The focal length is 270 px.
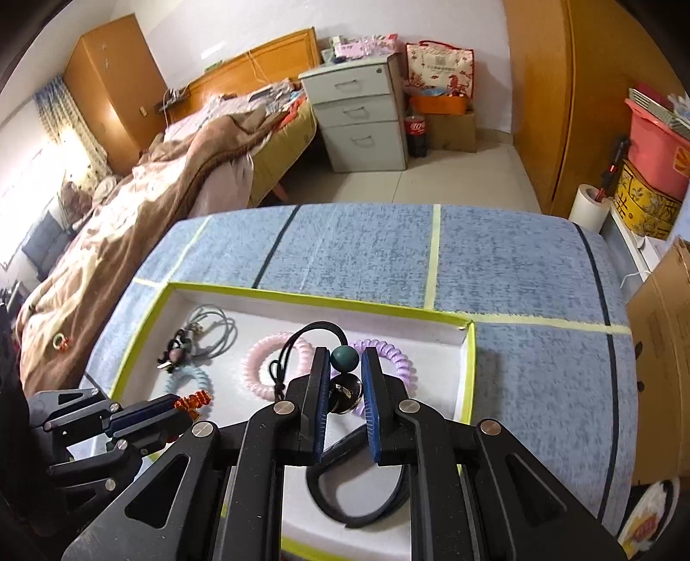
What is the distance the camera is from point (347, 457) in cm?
13.4

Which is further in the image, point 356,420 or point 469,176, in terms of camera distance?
point 469,176

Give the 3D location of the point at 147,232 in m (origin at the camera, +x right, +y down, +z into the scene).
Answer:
(-0.520, -0.153, 0.553)

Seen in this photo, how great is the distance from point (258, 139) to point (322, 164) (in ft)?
1.894

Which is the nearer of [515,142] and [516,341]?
[516,341]

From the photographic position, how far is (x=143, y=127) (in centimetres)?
135.1

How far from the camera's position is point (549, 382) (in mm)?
125

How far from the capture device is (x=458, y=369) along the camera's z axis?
0.151m

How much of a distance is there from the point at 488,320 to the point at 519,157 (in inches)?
57.74

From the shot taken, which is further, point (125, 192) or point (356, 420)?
point (125, 192)

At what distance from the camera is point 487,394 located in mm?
137

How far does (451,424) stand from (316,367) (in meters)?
0.055

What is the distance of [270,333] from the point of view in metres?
0.202

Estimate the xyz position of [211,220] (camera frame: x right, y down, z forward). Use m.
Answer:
(-0.191, -0.101, 0.341)

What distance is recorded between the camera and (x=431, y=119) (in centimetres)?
109.2

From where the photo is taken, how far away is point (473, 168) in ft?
3.603

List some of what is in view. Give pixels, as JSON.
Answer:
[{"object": "black hair tie", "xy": [311, 337]}]

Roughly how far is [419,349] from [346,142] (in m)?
1.218
